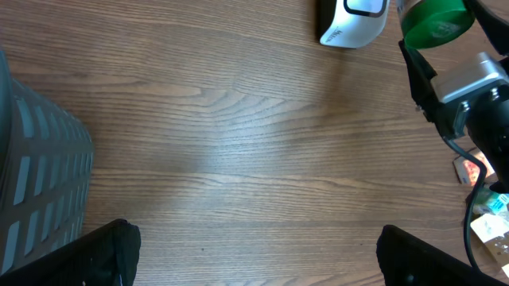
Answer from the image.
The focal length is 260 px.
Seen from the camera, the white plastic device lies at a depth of 15 inches.
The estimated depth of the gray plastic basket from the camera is 7 inches.
